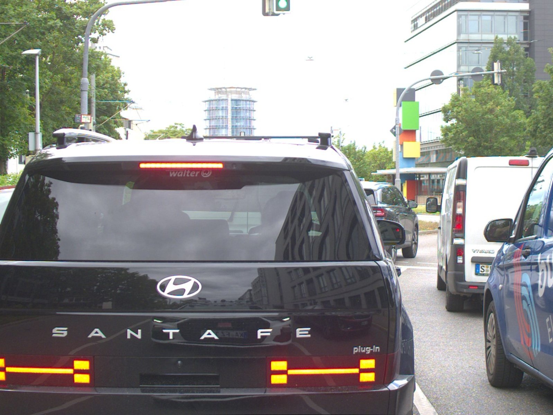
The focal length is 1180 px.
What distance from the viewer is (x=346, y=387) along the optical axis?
4.47 metres

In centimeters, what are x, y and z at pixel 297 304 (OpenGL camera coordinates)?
(8, -35, -435)

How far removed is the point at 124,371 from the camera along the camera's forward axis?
4391mm

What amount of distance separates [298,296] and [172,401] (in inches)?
24.3

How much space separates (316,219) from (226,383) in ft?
2.21

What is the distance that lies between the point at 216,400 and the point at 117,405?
365mm

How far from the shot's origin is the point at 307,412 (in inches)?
170

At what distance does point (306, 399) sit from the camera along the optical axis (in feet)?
14.4

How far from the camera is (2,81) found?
1959 inches

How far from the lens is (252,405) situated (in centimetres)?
439

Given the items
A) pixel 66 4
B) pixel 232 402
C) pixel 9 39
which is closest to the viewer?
pixel 232 402

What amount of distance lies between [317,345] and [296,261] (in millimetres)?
368

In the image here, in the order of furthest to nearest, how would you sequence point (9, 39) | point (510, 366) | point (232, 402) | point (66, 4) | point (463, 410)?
point (66, 4) > point (9, 39) > point (510, 366) > point (463, 410) > point (232, 402)

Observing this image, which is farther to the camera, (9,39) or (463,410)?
(9,39)

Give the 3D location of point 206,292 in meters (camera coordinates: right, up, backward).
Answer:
(-0.26, -0.31, -4.36)

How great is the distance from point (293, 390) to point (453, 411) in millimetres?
3847

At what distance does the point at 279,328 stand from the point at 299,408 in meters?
0.30

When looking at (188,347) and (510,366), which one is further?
(510,366)

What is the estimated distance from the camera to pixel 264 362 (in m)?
4.39

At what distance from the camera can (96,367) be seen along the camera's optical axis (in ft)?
14.5

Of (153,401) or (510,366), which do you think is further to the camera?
(510,366)

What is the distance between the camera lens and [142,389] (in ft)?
14.4

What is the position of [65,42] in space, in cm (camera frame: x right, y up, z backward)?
(-906, 706, -5104)
